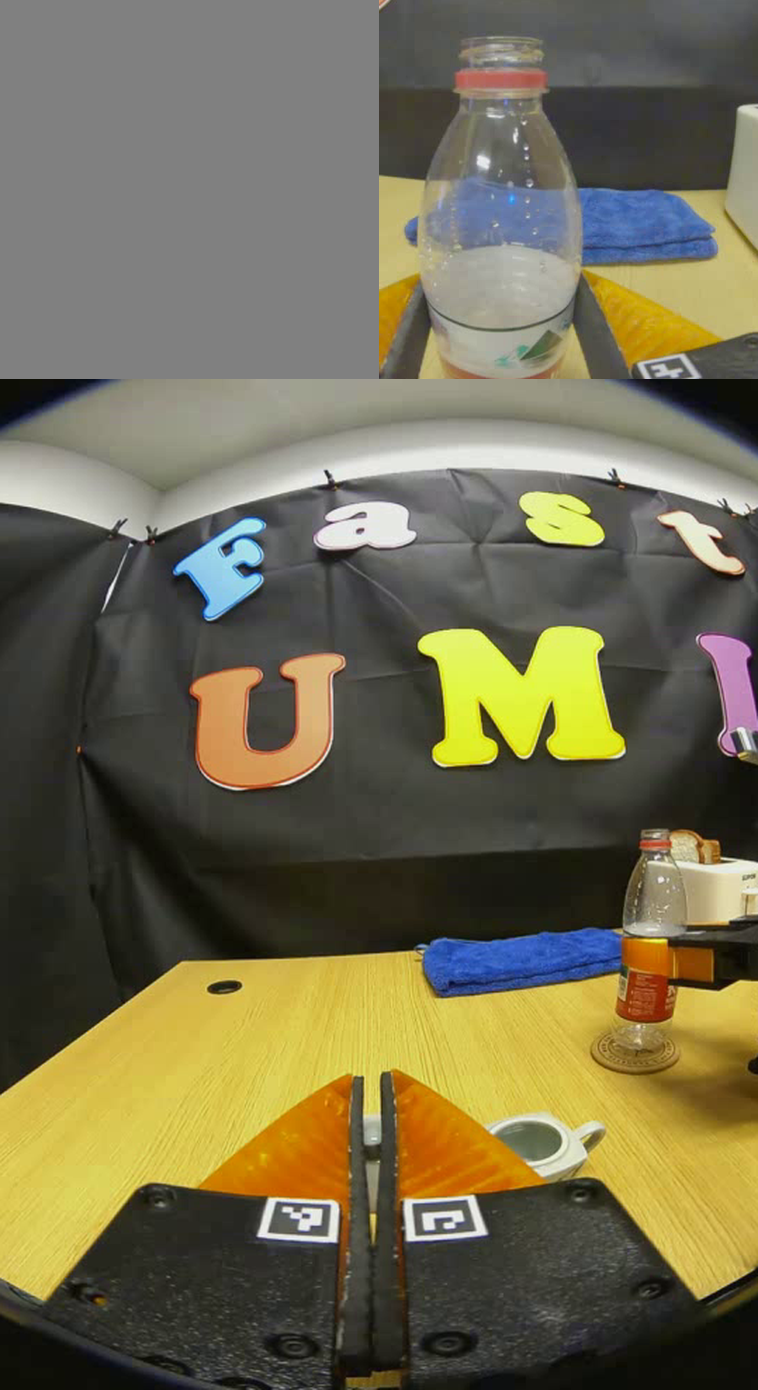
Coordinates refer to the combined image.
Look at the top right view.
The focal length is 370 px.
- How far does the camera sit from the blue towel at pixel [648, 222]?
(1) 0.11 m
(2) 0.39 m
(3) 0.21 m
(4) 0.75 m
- 2
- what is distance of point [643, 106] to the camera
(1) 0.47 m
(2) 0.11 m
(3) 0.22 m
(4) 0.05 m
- 1
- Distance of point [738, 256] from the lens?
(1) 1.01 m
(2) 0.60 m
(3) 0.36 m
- 3
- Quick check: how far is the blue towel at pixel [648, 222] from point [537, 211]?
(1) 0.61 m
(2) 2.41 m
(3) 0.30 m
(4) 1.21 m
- 3
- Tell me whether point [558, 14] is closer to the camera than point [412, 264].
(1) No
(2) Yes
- 1
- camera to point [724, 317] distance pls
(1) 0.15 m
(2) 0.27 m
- 2
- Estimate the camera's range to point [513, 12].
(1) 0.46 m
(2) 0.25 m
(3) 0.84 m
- 1
